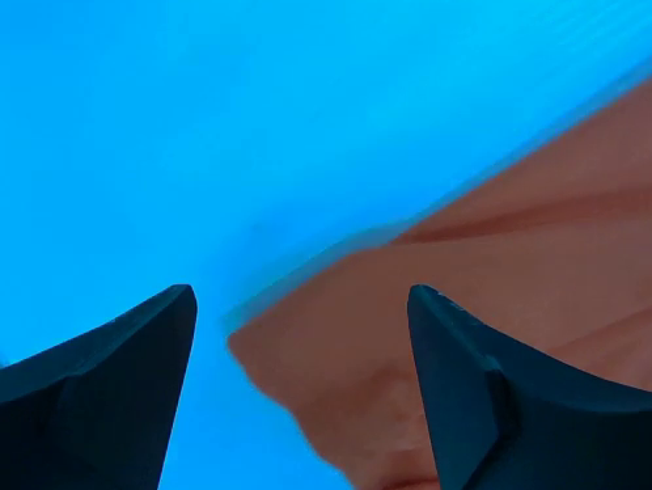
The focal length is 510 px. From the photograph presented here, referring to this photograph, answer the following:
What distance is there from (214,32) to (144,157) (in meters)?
0.066

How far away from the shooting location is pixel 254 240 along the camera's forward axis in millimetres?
237

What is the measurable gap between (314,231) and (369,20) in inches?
3.54

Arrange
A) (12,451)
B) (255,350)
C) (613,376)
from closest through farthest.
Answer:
1. (12,451)
2. (613,376)
3. (255,350)

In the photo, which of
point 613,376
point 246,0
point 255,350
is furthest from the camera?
point 255,350

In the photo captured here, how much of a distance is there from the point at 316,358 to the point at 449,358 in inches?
6.29

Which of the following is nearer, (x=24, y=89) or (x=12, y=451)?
(x=12, y=451)

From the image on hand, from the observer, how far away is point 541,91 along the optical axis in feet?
0.612

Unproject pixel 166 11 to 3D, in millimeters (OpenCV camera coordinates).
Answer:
(-64, -94, 203)

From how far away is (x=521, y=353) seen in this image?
0.092 m

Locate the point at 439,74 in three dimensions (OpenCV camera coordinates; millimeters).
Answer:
(43, -64, 192)

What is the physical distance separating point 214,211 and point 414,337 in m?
0.128

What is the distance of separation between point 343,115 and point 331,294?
8.2cm

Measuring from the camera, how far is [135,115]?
224 mm

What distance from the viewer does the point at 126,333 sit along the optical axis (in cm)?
10.3

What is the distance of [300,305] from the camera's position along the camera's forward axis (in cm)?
24.6

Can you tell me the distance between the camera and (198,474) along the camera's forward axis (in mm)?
312

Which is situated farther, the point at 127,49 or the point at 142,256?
the point at 142,256

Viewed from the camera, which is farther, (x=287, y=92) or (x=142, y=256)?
(x=142, y=256)

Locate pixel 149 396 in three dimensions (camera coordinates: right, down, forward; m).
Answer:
(-0.039, 0.033, 0.111)

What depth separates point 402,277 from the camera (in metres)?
0.228

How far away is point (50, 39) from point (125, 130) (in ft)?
0.161

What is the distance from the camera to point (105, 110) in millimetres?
226
